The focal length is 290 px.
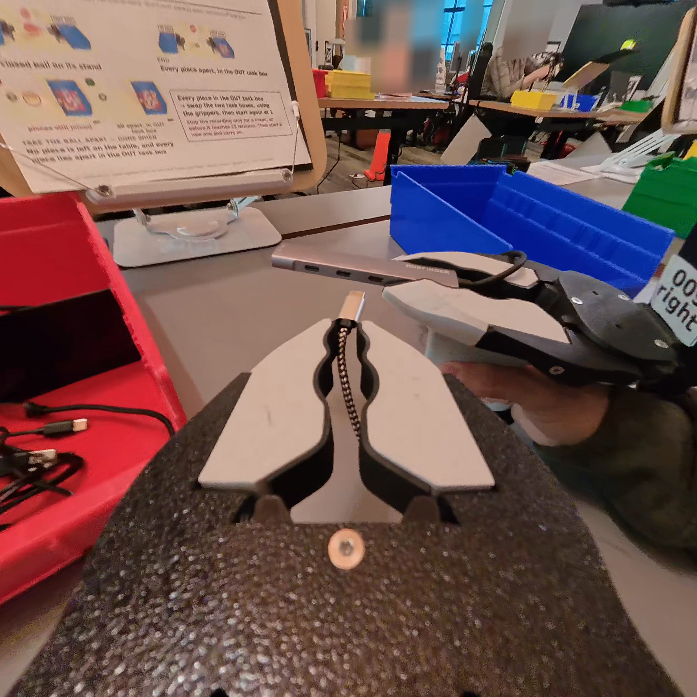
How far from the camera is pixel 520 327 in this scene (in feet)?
0.467

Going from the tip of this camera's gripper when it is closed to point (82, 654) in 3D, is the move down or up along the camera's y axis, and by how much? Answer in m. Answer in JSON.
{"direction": "down", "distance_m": 0.051}

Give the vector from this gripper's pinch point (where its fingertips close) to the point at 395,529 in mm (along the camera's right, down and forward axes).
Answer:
(9, 42, -92)

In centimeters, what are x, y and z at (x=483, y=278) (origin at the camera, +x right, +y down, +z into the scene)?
(7.9, -4.1, 17.1)

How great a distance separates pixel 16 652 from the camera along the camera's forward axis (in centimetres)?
13.6

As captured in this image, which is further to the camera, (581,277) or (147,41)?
(147,41)

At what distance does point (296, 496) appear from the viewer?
0.070 meters

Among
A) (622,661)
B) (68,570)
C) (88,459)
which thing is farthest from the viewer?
(88,459)

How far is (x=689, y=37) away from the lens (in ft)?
2.159

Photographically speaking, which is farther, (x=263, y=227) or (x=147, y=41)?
(x=263, y=227)

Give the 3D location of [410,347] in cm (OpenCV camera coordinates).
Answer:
(2.2, 0.0, 10.6)

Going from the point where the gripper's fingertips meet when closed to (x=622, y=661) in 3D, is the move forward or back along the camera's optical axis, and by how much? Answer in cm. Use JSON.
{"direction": "back", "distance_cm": 10.3}

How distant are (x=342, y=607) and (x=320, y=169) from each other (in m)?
0.460

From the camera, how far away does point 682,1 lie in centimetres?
363.3

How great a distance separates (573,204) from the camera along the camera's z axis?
1.296 feet

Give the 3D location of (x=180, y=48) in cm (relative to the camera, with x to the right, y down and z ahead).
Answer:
(-17.0, -30.5, 29.8)

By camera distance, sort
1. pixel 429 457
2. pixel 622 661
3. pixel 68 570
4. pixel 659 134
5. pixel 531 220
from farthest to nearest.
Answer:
pixel 659 134 → pixel 531 220 → pixel 68 570 → pixel 429 457 → pixel 622 661

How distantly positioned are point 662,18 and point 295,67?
21.607 feet

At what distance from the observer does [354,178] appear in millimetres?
3192

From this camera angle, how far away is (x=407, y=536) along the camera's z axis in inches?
2.00

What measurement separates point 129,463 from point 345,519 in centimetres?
15.1

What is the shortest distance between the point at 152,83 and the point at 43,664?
1.390ft

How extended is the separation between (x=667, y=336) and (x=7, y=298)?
0.504 meters

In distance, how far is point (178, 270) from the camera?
382 mm

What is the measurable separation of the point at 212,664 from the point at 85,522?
147 millimetres

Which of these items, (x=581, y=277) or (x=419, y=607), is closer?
(x=419, y=607)

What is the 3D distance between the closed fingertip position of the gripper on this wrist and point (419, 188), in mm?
314
